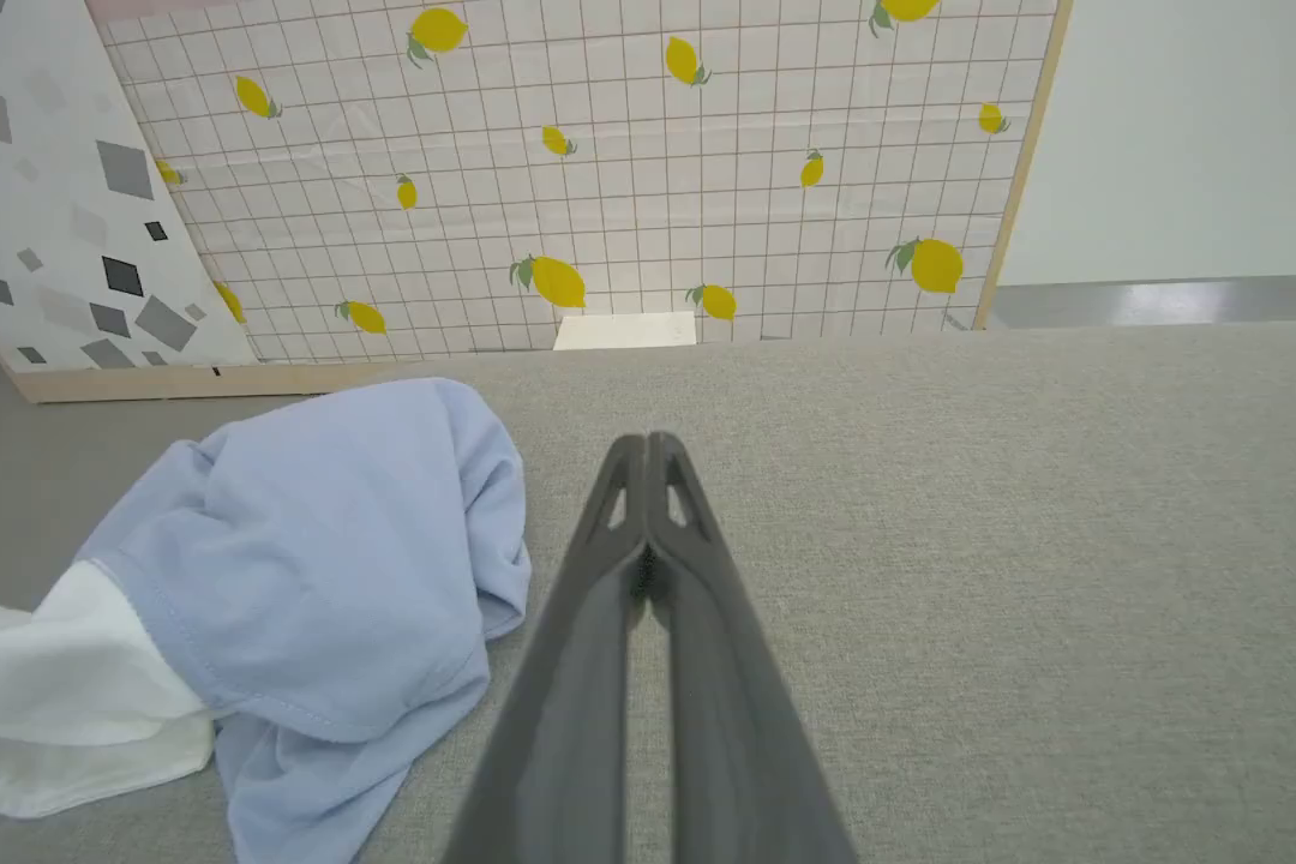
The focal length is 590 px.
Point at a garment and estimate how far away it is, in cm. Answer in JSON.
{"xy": [327, 564], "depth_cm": 19.9}
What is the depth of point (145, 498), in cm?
25.7
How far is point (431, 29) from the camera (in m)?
0.746
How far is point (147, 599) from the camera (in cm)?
17.9
